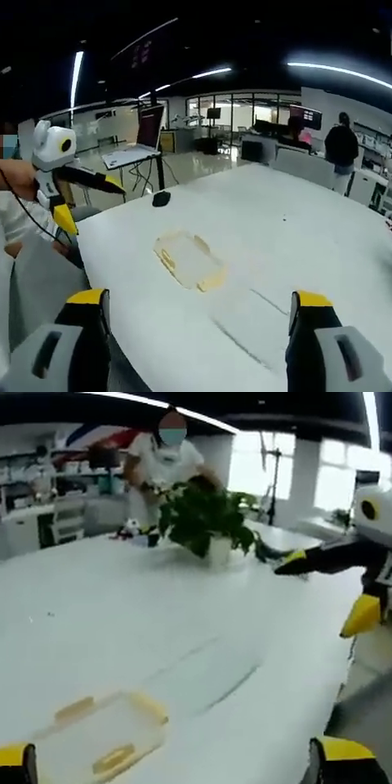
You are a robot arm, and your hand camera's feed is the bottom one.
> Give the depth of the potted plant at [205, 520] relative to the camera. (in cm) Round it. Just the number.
81
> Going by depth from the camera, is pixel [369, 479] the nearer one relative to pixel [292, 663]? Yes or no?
No
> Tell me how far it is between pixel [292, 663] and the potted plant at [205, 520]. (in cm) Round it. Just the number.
52
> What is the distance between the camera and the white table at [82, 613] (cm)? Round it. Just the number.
55
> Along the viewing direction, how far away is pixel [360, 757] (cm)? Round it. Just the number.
7
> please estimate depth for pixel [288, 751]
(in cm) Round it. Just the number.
28
